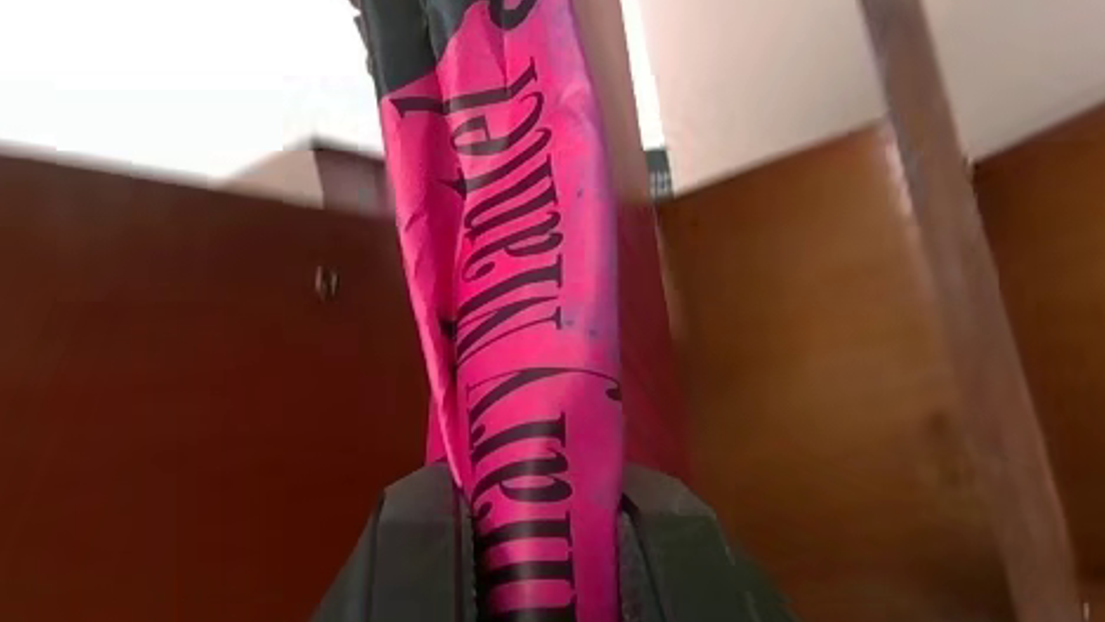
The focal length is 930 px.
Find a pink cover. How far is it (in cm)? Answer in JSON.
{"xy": [484, 83], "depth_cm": 9.0}
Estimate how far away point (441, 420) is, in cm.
8.7
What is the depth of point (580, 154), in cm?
8.7
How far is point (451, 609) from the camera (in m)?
0.07
